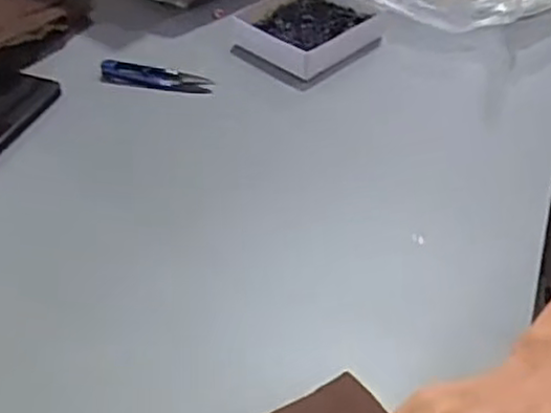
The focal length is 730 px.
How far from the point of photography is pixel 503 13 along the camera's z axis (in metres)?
0.67

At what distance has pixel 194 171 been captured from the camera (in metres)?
0.62

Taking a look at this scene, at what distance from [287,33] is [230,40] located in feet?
0.17

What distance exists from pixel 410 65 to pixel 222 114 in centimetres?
17.3

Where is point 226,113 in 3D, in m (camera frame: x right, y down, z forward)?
(-0.041, -0.078, 0.612)

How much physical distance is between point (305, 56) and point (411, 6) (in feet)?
0.48

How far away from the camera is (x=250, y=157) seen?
61.9cm

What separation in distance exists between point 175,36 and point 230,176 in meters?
0.16

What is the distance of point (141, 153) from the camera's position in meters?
0.61

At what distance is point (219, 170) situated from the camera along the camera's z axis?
2.036ft

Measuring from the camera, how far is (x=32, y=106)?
60.7 cm

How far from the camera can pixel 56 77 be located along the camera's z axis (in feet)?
2.08

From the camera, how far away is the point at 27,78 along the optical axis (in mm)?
628

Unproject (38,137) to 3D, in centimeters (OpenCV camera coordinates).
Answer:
(-19.1, -5.5, 58.8)

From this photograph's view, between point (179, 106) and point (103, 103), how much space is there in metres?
0.07

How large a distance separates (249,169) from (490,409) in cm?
36.5

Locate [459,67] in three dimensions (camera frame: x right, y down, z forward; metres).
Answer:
(0.163, -0.123, 0.644)

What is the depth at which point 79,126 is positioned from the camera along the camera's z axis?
0.60 m

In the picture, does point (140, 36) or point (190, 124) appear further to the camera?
point (140, 36)

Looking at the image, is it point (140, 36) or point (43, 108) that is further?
point (140, 36)
